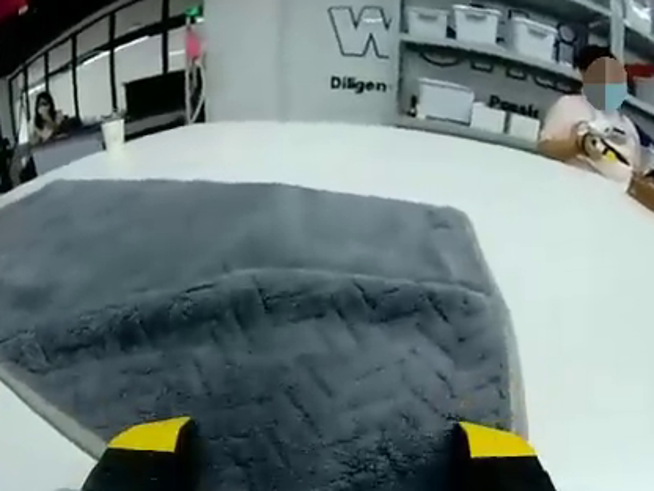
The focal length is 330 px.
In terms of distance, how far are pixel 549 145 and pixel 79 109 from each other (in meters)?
5.681

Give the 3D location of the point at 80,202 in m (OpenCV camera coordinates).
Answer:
(-0.331, -0.067, 0.359)

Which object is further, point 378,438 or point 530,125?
point 530,125

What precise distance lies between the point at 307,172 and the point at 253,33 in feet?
8.547

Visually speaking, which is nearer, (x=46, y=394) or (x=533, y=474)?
(x=533, y=474)

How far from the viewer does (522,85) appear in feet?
6.946

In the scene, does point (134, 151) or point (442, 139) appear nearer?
point (134, 151)

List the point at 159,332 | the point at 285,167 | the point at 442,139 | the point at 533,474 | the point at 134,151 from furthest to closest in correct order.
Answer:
1. the point at 442,139
2. the point at 134,151
3. the point at 285,167
4. the point at 159,332
5. the point at 533,474

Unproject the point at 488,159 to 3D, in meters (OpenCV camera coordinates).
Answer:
(0.369, -0.202, 0.686)

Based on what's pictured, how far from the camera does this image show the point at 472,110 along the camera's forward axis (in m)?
1.962

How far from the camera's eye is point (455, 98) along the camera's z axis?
6.636 feet

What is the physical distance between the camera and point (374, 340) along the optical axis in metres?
0.153

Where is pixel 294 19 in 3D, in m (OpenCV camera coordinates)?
(-0.245, -1.925, 2.343)

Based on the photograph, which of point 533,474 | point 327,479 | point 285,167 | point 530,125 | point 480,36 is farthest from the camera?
point 530,125

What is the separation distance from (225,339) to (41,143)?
333.4 centimetres

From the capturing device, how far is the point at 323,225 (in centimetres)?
28.3

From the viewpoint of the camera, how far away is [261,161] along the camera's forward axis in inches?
21.30

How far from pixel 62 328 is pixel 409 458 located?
193mm

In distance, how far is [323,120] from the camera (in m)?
2.716

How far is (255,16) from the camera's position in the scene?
2.287 metres

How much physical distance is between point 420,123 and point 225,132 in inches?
61.03

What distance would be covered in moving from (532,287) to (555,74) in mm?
2826

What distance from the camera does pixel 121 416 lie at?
107 mm
